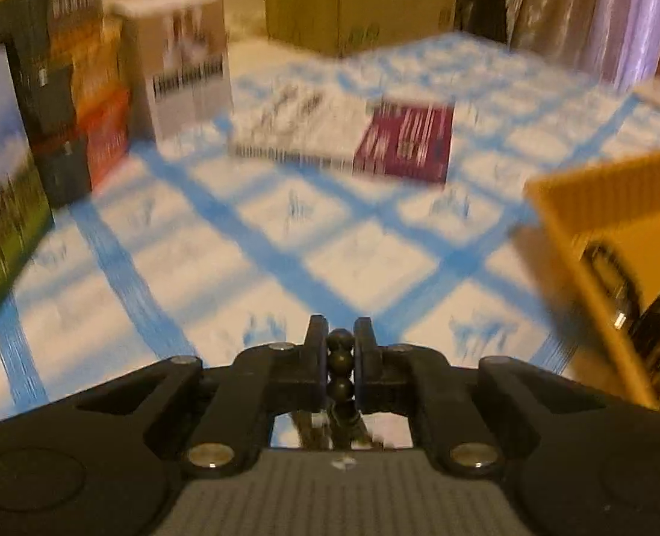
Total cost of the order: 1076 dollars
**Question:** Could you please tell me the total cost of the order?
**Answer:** The total cost of the order is 1076 dollars.

**Question:** Is the blue-checked tablecloth at (211,257) located more distant from the camera compared to the point at (426,193)?
**Answer:** no

**Question:** Tell me the distance from the viewpoint to the book at (349,130). A rough figure will do.
**Answer:** 52 cm

**Question:** Give me the range from the camera to the white box at (186,64). A rough figure will do.
**Answer:** 52 cm

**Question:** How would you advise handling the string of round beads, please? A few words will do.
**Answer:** Grip gently, avoid snagging.

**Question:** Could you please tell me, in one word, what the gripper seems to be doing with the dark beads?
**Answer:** Holding

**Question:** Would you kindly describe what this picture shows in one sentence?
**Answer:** A black gripper holds a string of dark round beads above a table with a blue and white checked cloth, with boxes, a flat white and maroon item and a yellow container around it.

**Question:** I'm trying to tell which is farther from the camera, the point at (609,338) or the yellow ribbed tray at (656,190).
**Answer:** the yellow ribbed tray at (656,190)

